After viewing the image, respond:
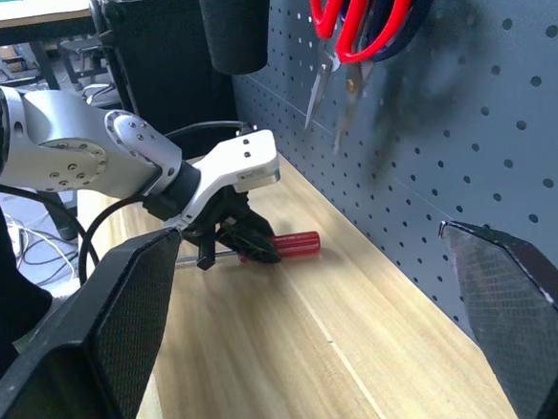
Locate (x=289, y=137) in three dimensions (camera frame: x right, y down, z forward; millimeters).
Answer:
(15, -100, 520)

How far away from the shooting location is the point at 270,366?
29.7 cm

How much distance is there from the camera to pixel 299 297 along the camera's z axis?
1.148ft

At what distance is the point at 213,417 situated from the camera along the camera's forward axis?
0.27 metres

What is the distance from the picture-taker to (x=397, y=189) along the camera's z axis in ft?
1.07

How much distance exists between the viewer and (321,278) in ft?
1.20

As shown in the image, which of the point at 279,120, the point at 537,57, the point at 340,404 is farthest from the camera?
the point at 279,120

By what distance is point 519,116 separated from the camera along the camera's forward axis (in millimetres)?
202

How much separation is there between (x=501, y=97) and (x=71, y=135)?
0.27 metres

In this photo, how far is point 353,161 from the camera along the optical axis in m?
0.38

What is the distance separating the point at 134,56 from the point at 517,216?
67.3cm

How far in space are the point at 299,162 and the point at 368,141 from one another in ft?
0.59

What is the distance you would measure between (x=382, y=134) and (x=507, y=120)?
0.390 feet

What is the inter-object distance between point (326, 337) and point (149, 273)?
0.851 ft

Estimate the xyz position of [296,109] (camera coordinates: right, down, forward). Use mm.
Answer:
(22, -126, 471)

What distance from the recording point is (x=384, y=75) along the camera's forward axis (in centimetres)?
29.3

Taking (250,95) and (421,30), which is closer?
(421,30)

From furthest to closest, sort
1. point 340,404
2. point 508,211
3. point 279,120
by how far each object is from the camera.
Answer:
point 279,120
point 340,404
point 508,211

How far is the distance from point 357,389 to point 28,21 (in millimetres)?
1181

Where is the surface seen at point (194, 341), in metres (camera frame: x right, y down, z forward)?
(-0.072, 0.114, 0.320)

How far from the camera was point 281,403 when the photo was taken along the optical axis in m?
0.27

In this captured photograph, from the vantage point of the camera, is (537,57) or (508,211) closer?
(537,57)

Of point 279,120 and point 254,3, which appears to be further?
point 279,120
